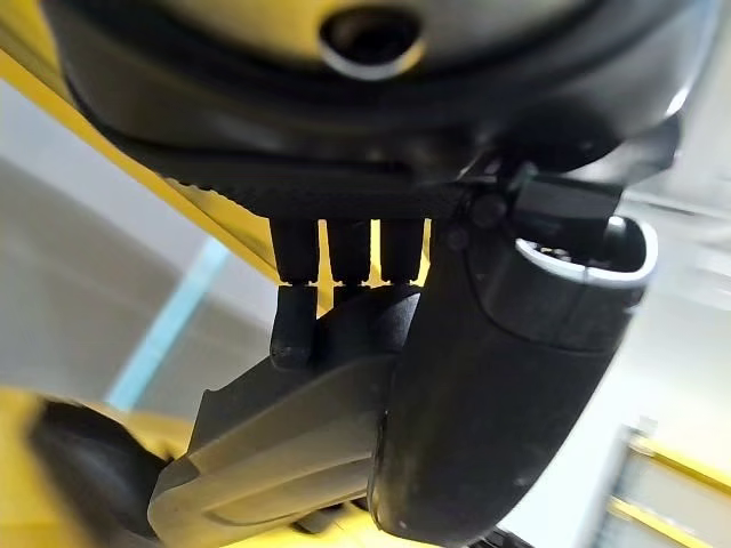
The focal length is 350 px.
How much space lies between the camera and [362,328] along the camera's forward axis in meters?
0.111

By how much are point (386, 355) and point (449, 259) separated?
0.132 ft

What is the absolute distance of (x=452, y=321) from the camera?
0.069 m

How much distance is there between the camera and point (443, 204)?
6.9 centimetres

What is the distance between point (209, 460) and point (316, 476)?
1.86 inches

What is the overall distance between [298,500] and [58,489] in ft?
1.136

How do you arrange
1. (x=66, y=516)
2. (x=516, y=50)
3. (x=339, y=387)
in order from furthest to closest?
1. (x=66, y=516)
2. (x=339, y=387)
3. (x=516, y=50)

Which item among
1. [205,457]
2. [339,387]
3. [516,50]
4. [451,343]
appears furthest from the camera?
[205,457]

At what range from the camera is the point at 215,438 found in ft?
0.470

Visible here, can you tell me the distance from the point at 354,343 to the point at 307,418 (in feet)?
0.104

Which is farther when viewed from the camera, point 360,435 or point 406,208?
point 360,435

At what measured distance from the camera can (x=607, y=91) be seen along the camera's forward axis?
45 mm

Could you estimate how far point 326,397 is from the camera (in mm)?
109

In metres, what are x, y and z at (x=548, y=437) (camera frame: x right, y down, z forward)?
(0.035, 0.031, 0.072)

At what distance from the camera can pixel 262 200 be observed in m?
0.079

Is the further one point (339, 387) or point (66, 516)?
point (66, 516)

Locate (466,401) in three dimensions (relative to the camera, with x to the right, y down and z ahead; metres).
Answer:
(0.018, 0.023, 0.072)

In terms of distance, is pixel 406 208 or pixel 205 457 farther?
pixel 205 457

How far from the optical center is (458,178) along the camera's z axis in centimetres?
6.0

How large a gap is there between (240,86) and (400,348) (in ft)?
0.234

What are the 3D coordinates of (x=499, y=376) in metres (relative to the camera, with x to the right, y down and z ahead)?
(0.023, 0.017, 0.067)

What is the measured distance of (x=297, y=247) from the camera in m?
0.129
